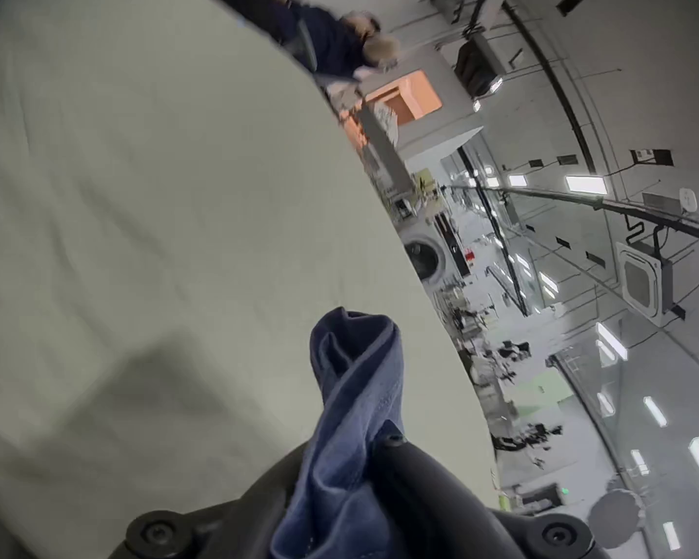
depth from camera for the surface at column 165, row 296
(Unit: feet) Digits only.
0.5
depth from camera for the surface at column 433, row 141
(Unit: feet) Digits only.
20.1
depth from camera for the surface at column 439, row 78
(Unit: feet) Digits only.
18.0
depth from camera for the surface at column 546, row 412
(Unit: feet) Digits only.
13.1
